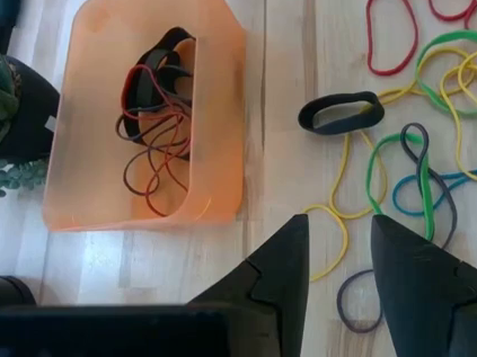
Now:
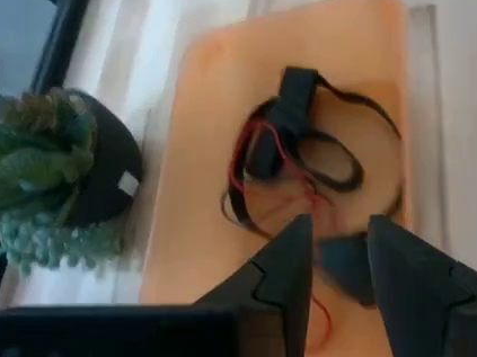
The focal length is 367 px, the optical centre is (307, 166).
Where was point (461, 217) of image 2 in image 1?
[272, 116]
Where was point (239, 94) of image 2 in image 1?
[128, 48]
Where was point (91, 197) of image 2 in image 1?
[22, 132]
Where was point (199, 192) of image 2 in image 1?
[95, 117]
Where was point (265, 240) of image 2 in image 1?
[148, 150]
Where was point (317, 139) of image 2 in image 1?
[184, 75]
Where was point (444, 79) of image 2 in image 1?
[269, 23]
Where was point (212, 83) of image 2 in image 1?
[103, 40]
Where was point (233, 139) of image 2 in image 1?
[125, 81]
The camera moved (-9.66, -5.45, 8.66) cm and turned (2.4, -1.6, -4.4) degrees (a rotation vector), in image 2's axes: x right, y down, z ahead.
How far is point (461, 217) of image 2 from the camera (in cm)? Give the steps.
Match in image 1: (272, 116)
Lens distortion: small
With the camera's turn undone = (272, 116) rotated by (-2.4, 1.6, 4.4) degrees = (286, 130)
Shift in x = 286 - 461 = -175 px
Pixels from centre = 286 - 307 = -21 px
Depth = (focal length · move right - pixels from centre · move ahead) / shift = (367 · (-9.66) - (-21) · 8.66) / (-175) = (-3545.22 - (-181.86)) / (-175) = -3363.36 / (-175) = 19.2 cm
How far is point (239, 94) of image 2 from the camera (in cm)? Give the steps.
Match in image 1: (128, 48)
Lens distortion: small
With the camera's turn undone = (128, 48) rotated by (-2.4, 1.6, 4.4) degrees = (151, 54)
Shift in x = 151 - 239 = -88 px
Pixels from centre = 151 - 307 = -156 px
Depth = (focal length · move right - pixels from centre · move ahead) / shift = (367 · (-9.66) - (-156) · 8.66) / (-88) = (-3545.22 - (-1350.96)) / (-88) = -2194.26 / (-88) = 24.9 cm
